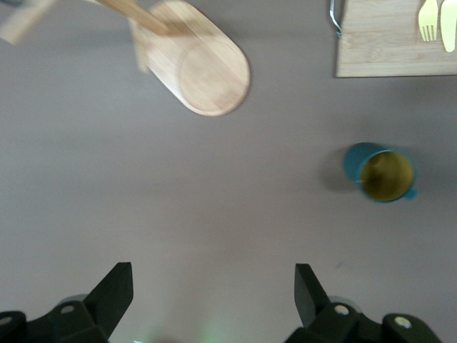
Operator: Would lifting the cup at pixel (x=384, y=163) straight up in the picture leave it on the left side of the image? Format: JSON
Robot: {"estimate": "no"}
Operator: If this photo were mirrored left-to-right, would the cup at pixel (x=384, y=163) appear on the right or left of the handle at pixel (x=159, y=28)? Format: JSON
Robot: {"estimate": "left"}
